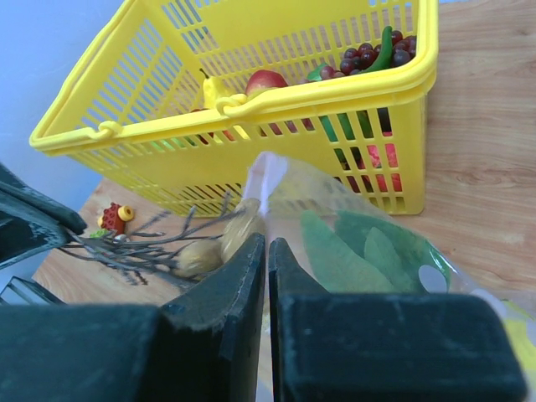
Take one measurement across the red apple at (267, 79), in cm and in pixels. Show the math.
Physical size ≈ 5.9 cm
Edges: (247, 84), (282, 76)
Size in the image = sqrt((282 - 247)^2 + (84 - 76)^2) = 36 px
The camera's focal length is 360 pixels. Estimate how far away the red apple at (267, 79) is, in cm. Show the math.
Distance = focal length * physical size / size in the image = 360 * 5.9 / 36 = 59.0 cm
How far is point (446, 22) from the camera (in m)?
0.58
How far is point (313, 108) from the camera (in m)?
0.26
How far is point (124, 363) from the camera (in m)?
0.03
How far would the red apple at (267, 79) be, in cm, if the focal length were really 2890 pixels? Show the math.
Distance = focal length * physical size / size in the image = 2890 * 5.9 / 36 = 473.6 cm
